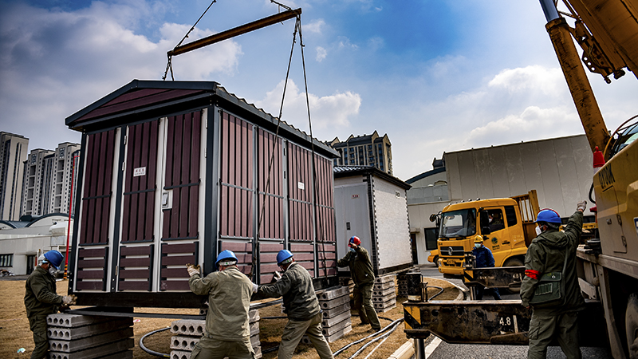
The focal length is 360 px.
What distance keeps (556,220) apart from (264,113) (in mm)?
5192

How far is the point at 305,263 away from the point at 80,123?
17.8 feet

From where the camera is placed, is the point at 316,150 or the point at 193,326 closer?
the point at 193,326

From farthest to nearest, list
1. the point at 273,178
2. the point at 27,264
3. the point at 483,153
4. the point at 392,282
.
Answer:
1. the point at 27,264
2. the point at 483,153
3. the point at 392,282
4. the point at 273,178

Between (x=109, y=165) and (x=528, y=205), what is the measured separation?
15034 millimetres

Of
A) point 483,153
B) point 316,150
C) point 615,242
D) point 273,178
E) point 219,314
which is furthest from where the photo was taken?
point 483,153

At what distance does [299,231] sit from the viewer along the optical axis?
8.07 m

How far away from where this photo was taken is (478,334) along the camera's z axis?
404 cm

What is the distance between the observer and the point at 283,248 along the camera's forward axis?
7328 mm

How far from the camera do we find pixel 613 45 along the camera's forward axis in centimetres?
477

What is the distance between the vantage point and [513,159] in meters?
23.5

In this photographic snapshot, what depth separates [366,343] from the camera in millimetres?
7160

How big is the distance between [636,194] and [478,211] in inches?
411

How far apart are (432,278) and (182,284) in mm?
14525

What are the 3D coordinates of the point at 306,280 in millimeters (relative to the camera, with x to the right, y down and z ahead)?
(-202, 1647, 5883)

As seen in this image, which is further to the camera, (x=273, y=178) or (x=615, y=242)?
(x=273, y=178)

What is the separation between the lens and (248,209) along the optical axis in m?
6.52

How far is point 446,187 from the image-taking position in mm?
30484

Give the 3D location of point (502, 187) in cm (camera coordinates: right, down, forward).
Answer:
(1207, 50, 2366)

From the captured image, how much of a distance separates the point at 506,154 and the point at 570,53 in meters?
18.5

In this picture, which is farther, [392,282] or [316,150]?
[392,282]

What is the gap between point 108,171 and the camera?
6.76 m

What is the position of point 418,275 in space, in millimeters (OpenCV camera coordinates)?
(1181, 1143, 4285)
